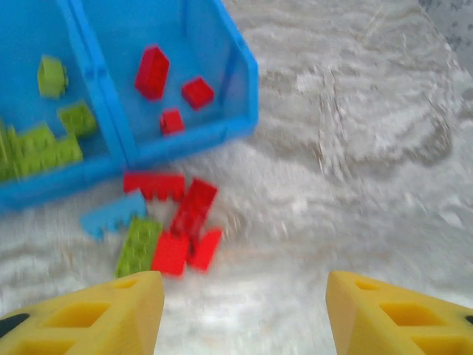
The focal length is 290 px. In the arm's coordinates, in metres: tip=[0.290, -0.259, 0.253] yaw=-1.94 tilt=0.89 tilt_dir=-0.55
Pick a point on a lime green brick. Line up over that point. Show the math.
Lime green brick: pixel (145, 231)
Spot straight below the gripper: (195, 301)
Error right in the picture ~ -0.058 m
Error up in the picture ~ 0.067 m
Picture right, in the arm's axes = (cos(yaw), sin(yaw)) = (cos(-1.94), sin(-1.94)) = (-0.361, -0.933)
Picture up, in the arm's axes = (-sin(yaw), cos(yaw)) = (0.933, -0.361)
Move = error right * picture right + error up * picture up = -0.058 * (-0.361, -0.933) + 0.067 * (0.933, -0.361) = (0.083, 0.030) m
Goal = tip + move = (0.290, -0.259) + (0.083, 0.030) = (0.373, -0.229) m
Distance to move = sqrt(0.083**2 + 0.030**2) = 0.088 m
Lined up before moving (within 0.02 m)? 0.088 >= 0.02, so no
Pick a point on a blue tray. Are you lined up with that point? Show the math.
Blue tray: pixel (109, 38)
Spot straight below the gripper: (195, 301)
Error right in the picture ~ -0.141 m
Error up in the picture ~ 0.332 m
Picture right, in the arm's axes = (cos(yaw), sin(yaw)) = (cos(-1.94), sin(-1.94)) = (-0.361, -0.933)
Picture up, in the arm's axes = (-sin(yaw), cos(yaw)) = (0.933, -0.361)
Move = error right * picture right + error up * picture up = -0.141 * (-0.361, -0.933) + 0.332 * (0.933, -0.361) = (0.361, 0.012) m
Goal = tip + move = (0.290, -0.259) + (0.361, 0.012) = (0.651, -0.247) m
Distance to move = sqrt(0.361**2 + 0.012**2) = 0.361 m
Lined up (within 0.02 m)? 0.361 >= 0.02, so no
